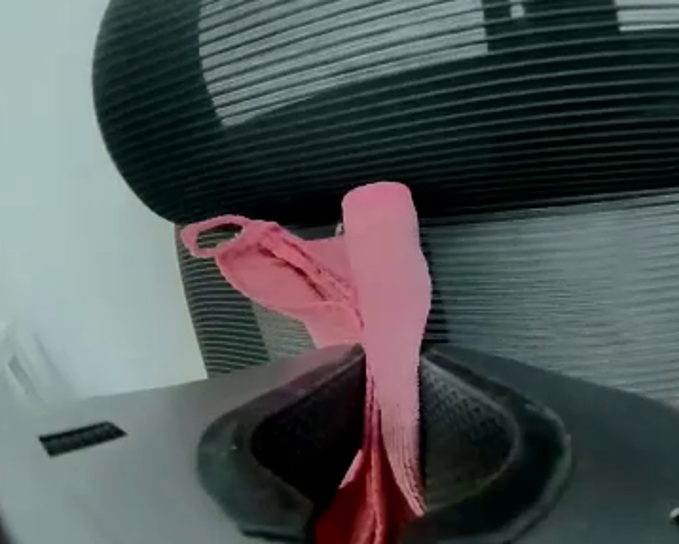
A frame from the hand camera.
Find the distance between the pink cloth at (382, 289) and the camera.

The depth is 98 millimeters.

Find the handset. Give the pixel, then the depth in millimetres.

I can't see the handset here.

